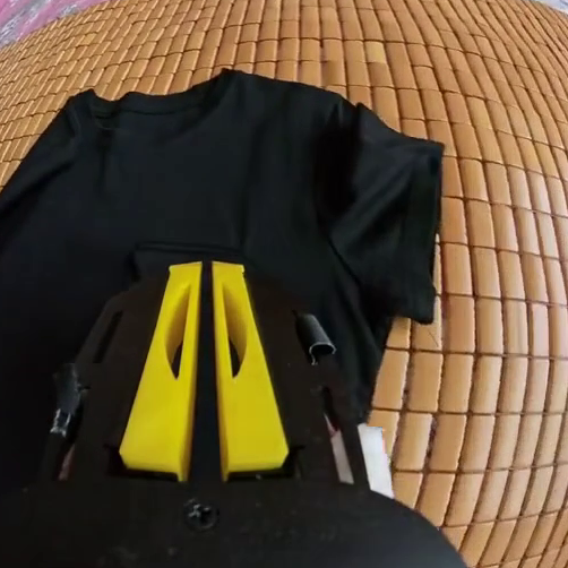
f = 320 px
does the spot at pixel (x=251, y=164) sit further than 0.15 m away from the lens Yes
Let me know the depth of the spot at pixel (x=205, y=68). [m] The camera is separated from the spot at pixel (x=205, y=68) by 0.300 m.
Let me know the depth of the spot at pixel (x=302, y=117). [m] The spot at pixel (x=302, y=117) lies at roughly 0.260 m from the camera.
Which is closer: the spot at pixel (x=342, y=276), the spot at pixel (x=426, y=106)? In this photo, of the spot at pixel (x=342, y=276) and the spot at pixel (x=426, y=106), the one closer to the camera is the spot at pixel (x=342, y=276).
